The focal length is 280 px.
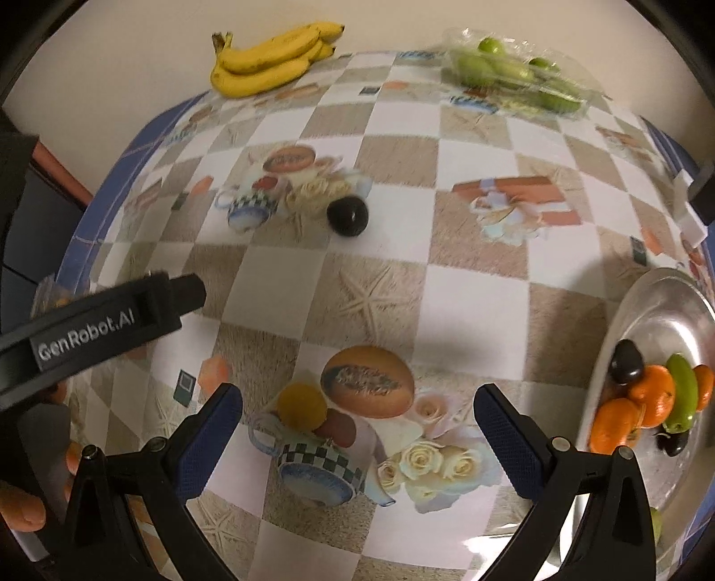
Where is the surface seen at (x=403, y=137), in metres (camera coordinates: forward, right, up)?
(0.200, 0.041, 0.145)

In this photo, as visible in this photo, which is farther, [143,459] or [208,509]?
[208,509]

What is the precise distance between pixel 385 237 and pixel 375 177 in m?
0.056

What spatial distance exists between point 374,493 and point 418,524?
0.032m

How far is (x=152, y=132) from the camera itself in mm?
378

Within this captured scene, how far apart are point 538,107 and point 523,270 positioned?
22.5 cm

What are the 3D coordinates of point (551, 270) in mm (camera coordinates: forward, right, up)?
(144, 127, 24)

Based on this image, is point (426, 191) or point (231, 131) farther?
point (231, 131)

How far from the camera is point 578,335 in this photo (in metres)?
0.128

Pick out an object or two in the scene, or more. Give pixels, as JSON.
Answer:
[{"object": "tray", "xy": [661, 308]}]

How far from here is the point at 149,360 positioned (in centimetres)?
18.3

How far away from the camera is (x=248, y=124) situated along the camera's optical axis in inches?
10.28

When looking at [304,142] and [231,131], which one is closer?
[304,142]

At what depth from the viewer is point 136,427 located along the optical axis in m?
0.167

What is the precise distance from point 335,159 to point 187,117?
38.9 centimetres

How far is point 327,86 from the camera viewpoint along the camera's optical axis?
0.259 meters

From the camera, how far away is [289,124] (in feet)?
0.787

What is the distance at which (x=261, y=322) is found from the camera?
0.566ft
